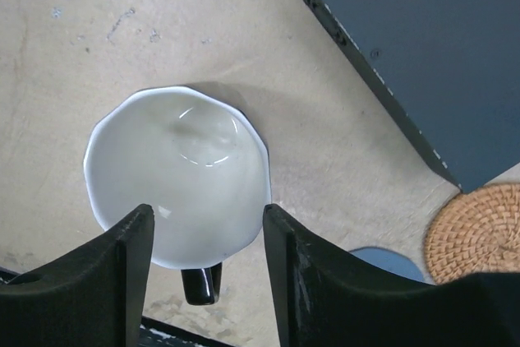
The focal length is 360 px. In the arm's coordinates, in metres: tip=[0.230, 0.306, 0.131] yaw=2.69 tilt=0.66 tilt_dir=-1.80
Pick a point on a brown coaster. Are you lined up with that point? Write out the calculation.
Brown coaster: at (491, 228)
Spot straight below the gripper: (234, 160)
Offset right in the image: about 0.182 m
Offset up in the image: about -0.047 m
Image right, in the arm's axes = (cos(yaw), sin(yaw)) = (cos(2.69), sin(2.69)) = (-0.900, 0.436)
Image up, in the arm's axes = (-sin(yaw), cos(yaw)) = (-0.436, -0.900)
Move = offset right * image right + offset up * image up = 0.182 * (-0.900, 0.436) + (-0.047) * (-0.436, -0.900) = (-0.143, 0.122) m
Target = tip + move = (0.230, 0.306) + (-0.143, 0.122) = (0.087, 0.428) m
Distance to move = sqrt((-0.143)^2 + 0.122^2) = 0.188 m
Lined up (within 0.02 m)? 0.188 >= 0.02, so no
